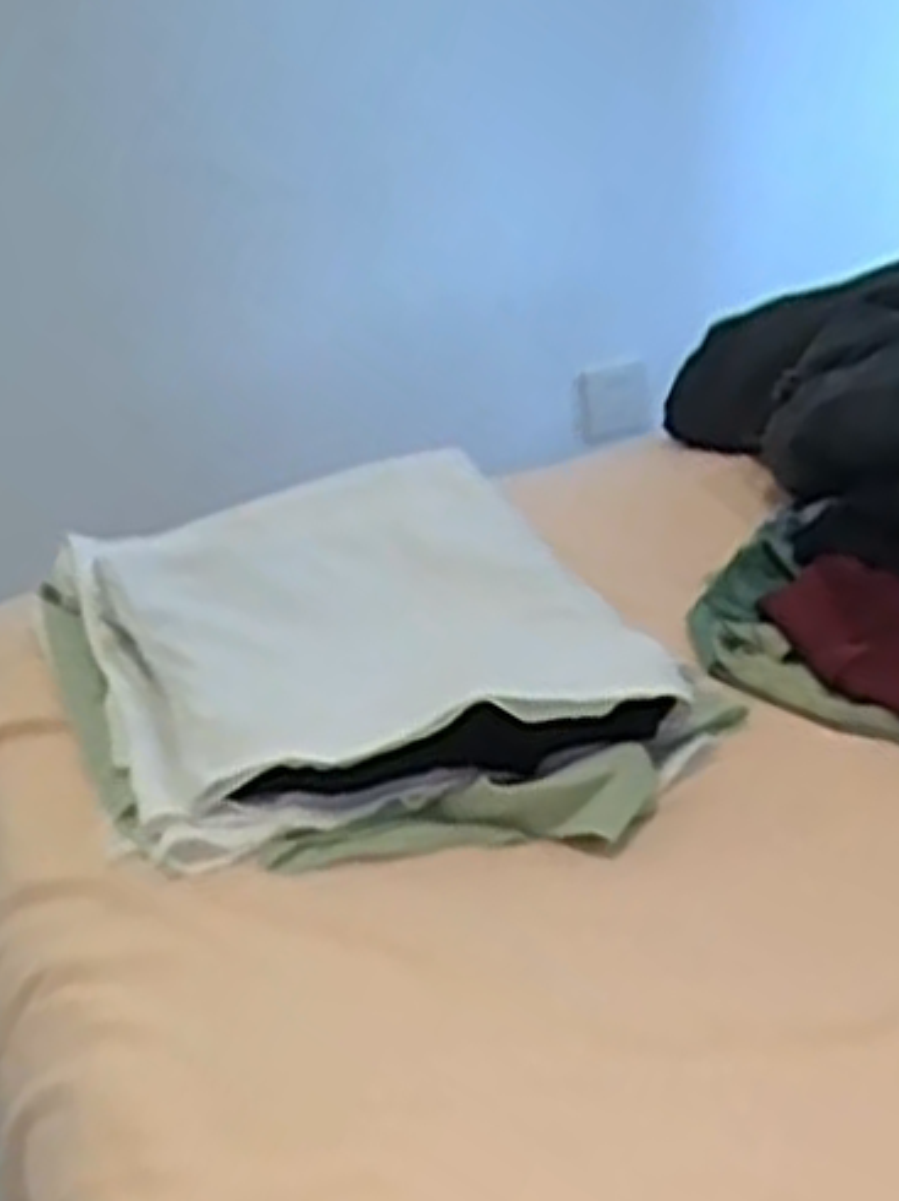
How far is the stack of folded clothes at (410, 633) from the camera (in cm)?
105.6
